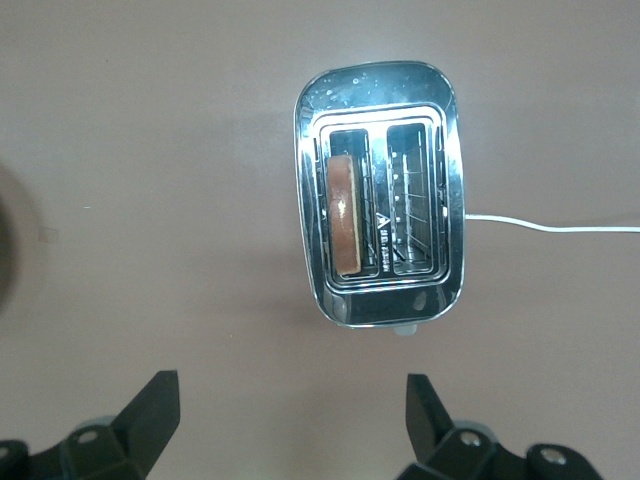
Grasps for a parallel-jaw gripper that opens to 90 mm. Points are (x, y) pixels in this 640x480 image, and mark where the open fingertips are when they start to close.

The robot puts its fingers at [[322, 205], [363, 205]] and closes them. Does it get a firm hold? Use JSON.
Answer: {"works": true}

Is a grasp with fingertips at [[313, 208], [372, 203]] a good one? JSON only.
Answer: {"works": true}

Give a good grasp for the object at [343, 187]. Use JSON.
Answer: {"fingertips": [[317, 216], [368, 213]]}

